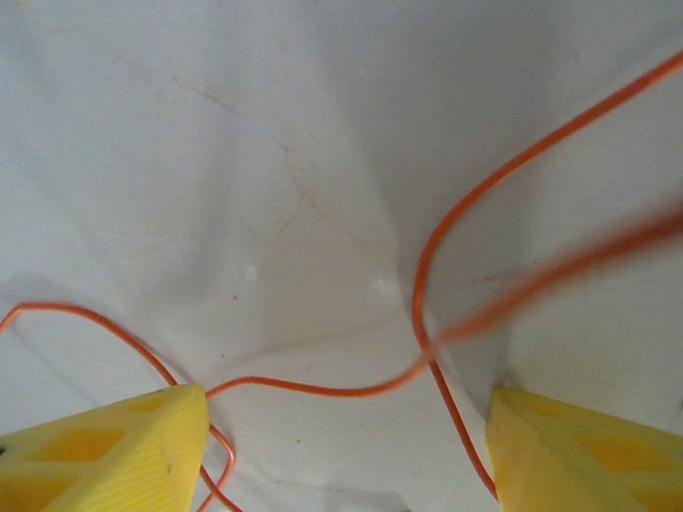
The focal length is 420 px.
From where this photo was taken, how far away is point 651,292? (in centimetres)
Approximately 7.1 cm.
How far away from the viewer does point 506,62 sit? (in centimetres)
Close to 6.3 cm.
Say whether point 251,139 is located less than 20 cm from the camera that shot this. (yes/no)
yes
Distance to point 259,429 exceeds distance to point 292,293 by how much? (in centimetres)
Just about 2.3 cm.
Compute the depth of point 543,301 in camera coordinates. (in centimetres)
Around 7.7 cm.
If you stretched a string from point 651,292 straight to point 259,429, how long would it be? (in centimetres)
~9.7 cm
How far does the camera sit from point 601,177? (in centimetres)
It's roughly 6.6 cm from the lens.
